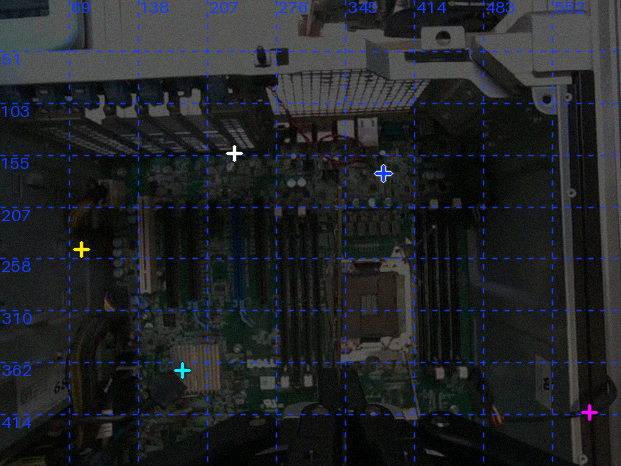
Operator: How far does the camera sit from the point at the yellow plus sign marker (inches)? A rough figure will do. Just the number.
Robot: 12
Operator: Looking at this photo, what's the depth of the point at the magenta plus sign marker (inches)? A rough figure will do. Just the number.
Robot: 8
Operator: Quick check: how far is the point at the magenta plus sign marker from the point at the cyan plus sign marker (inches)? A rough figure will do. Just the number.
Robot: 12
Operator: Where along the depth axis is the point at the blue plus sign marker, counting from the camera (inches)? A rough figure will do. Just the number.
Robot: 14
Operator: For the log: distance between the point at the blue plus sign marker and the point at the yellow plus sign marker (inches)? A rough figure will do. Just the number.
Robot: 11
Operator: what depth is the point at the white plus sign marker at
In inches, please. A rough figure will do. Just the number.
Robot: 14
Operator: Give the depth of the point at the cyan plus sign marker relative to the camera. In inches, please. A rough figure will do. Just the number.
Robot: 14
